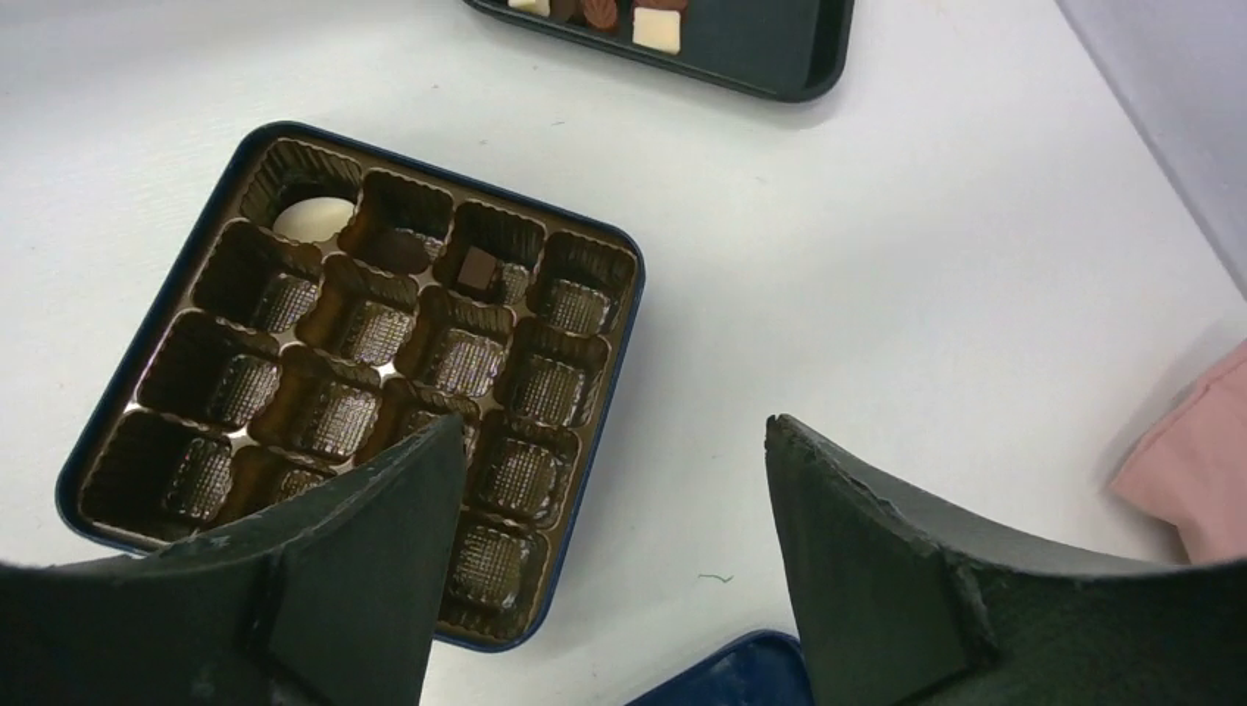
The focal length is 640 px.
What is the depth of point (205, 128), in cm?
32.8
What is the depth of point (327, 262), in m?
0.27
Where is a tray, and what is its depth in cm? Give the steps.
Pixel: (309, 346)
Edges: (147, 317), (594, 450)
Size in pixels = sqrt((594 - 147)^2 + (450 - 317)^2) = 466 px
True size: about 18.3 cm
Distance = focal length * true size / size in pixels = 640 * 18.3 / 466 = 25.1 cm
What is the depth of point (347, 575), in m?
0.08
